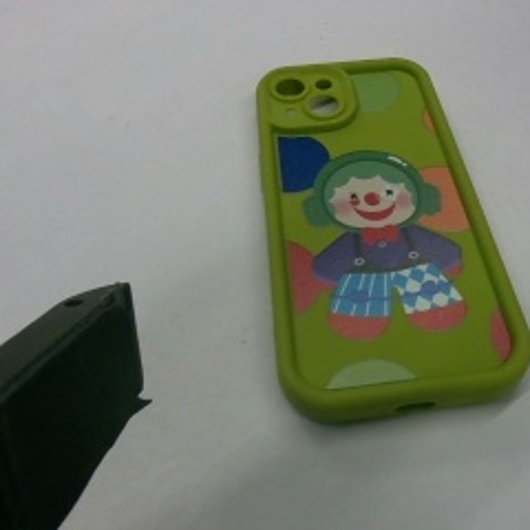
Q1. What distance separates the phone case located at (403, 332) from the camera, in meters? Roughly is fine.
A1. 0.15 meters

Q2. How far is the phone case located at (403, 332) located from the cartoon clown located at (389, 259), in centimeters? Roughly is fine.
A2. 3 centimeters

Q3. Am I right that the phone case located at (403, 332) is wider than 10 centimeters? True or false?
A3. false

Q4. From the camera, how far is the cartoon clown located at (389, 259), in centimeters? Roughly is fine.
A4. 16 centimeters

